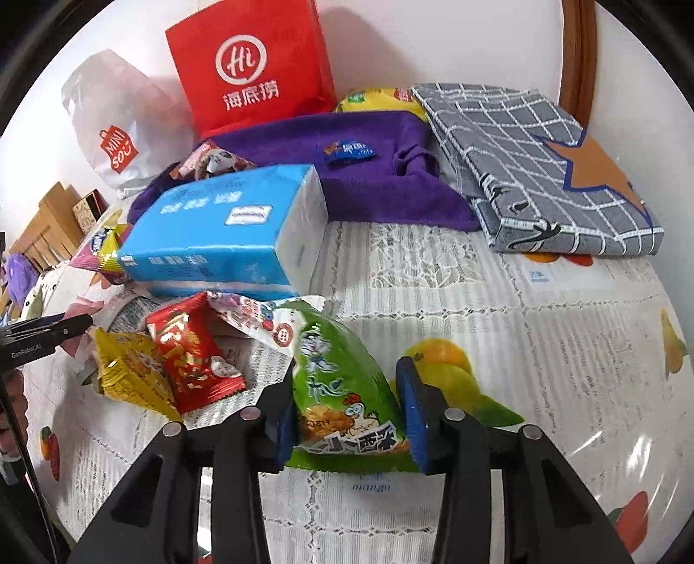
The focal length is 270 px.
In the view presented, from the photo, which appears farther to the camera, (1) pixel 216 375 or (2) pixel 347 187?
(2) pixel 347 187

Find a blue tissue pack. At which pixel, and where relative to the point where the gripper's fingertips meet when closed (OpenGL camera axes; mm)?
(221, 230), offset (-75, 73, -5)

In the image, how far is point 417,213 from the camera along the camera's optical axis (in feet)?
0.637

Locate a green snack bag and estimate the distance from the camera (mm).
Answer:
[343,391], 84 mm

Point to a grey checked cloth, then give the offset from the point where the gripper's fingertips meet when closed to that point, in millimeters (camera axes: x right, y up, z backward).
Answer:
[542,165], offset (210, 180, -85)

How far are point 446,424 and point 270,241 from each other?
11.0 centimetres

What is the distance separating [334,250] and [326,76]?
315mm

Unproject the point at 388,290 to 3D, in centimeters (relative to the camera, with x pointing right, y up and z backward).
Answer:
(2.3, 0.3, -16.8)

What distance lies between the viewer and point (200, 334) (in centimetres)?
13.3

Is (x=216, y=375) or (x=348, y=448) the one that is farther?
(x=216, y=375)

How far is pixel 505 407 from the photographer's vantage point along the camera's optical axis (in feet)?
0.377

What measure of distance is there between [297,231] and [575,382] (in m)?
0.191

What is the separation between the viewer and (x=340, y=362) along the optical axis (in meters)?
0.087

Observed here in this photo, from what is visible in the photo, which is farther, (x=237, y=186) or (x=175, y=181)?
(x=175, y=181)

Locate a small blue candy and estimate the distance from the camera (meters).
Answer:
(349, 152), 0.263 meters

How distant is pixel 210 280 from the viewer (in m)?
0.155

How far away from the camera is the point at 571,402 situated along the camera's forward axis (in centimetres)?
10.6

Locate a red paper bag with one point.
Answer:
(252, 65)

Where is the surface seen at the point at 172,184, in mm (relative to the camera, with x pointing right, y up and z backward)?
(-247, 152, -283)

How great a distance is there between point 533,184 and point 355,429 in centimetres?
23.4

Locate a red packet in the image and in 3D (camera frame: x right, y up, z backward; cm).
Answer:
(191, 352), at (-9.1, -3.2, -12.9)

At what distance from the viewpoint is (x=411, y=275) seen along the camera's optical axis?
17.3 centimetres

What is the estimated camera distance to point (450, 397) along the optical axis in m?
0.124
